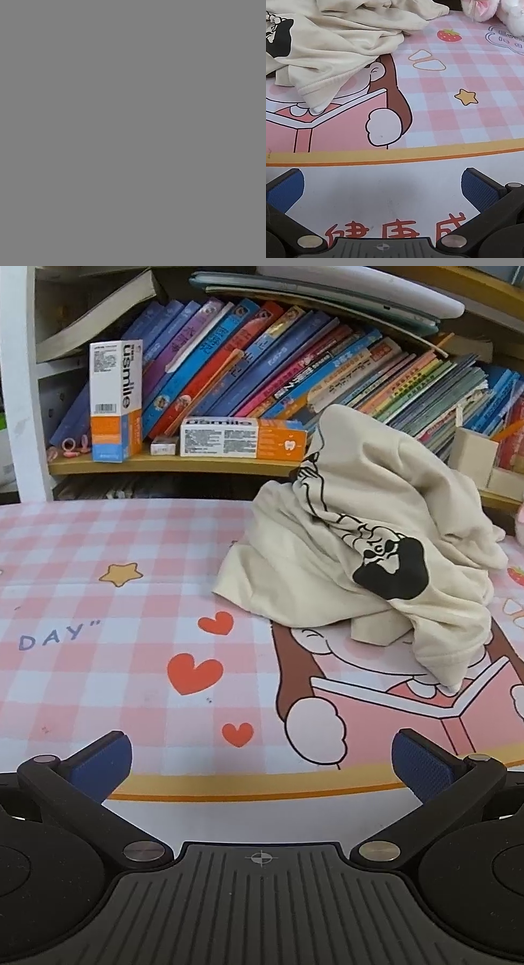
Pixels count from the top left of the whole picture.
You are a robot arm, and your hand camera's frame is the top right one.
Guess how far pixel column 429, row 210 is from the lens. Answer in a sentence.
From the viewpoint of this photo, pixel column 429, row 210 is 17.1 cm away.
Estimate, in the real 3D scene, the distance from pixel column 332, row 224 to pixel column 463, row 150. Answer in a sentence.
As the crow flies, pixel column 332, row 224 to pixel column 463, row 150 is 12.3 cm.
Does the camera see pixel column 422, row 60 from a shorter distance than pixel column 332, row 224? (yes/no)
no
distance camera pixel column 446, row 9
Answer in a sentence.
In camera coordinates, pixel column 446, row 9 has a depth of 38.2 cm.
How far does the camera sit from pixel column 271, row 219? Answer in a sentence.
Pixel column 271, row 219 has a depth from the camera of 6.5 cm.
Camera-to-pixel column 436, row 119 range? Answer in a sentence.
The camera sees pixel column 436, row 119 at a depth of 23.5 cm.
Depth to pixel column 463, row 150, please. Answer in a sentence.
The depth at pixel column 463, row 150 is 20.8 cm.
